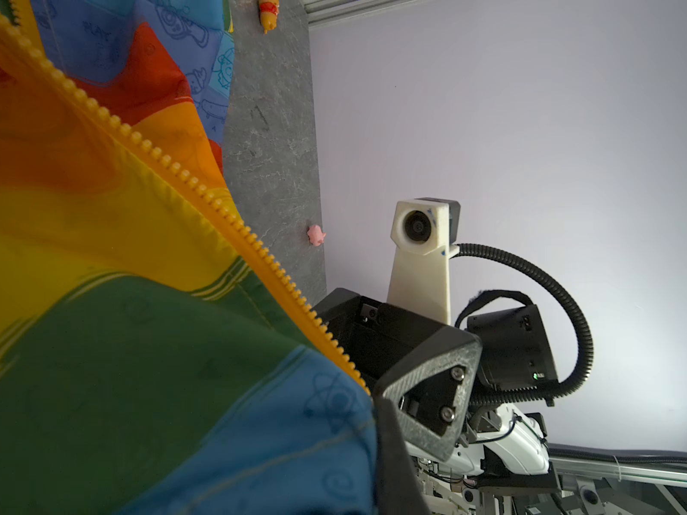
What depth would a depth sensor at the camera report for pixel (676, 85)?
The depth at pixel (676, 85) is 0.525 meters.
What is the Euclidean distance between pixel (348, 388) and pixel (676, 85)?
Going straight from pixel (348, 388) to pixel (676, 85) covers 0.872 meters.
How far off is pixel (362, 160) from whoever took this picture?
In camera coordinates, pixel (362, 160) has a depth of 0.715 meters.
